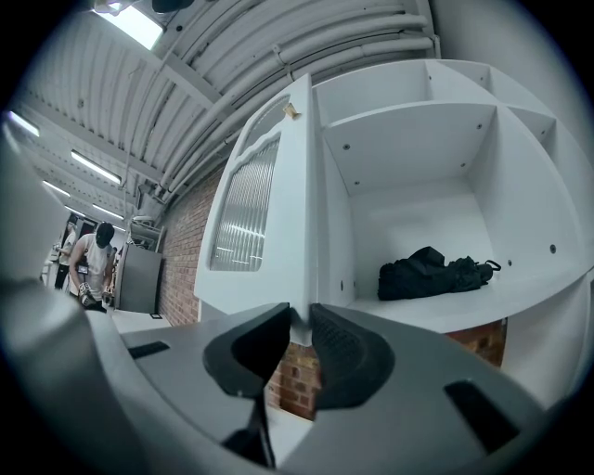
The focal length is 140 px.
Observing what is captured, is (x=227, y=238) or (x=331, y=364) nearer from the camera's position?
(x=331, y=364)

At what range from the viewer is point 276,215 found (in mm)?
148

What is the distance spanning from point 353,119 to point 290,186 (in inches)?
7.72

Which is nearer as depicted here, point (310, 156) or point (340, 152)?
point (310, 156)

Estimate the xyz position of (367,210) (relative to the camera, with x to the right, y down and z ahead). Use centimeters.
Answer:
(19.3, -7.5, 38.0)

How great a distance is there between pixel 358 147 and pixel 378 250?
0.250 metres

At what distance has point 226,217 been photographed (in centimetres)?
26.7

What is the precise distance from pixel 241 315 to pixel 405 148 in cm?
39.1

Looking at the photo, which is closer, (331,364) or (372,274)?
(331,364)

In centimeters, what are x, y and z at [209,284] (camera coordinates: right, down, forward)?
(-15.7, 8.3, 21.2)

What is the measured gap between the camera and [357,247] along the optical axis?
0.364 meters

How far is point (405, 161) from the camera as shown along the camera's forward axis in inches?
10.50

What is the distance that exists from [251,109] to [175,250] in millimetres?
1661

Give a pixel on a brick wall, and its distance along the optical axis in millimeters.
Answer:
(189,264), 1008 millimeters

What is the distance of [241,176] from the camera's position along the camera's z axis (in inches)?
11.09

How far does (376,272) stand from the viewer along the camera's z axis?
320 mm

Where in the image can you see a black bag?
(432, 272)

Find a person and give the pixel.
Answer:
(93, 263)

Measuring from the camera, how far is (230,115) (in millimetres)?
898

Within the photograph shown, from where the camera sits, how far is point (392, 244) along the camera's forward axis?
0.321 metres
